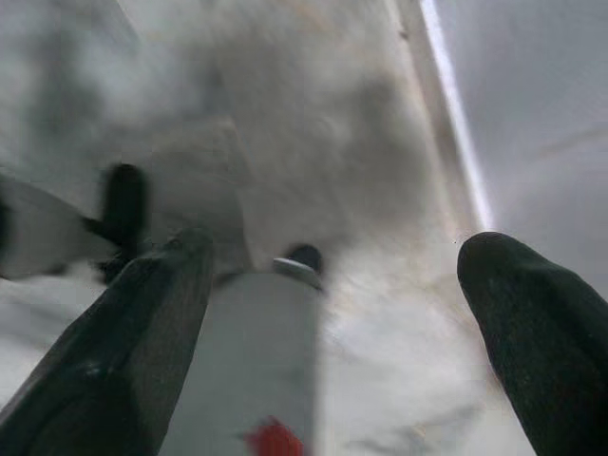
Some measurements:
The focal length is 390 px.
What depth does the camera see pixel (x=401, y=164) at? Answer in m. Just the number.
0.572

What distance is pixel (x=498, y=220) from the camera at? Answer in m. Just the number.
0.517

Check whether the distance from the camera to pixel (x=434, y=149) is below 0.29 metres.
No.

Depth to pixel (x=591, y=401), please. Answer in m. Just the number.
0.060

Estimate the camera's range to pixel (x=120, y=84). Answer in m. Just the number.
0.592

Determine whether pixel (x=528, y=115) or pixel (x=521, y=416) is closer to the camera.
pixel (x=521, y=416)

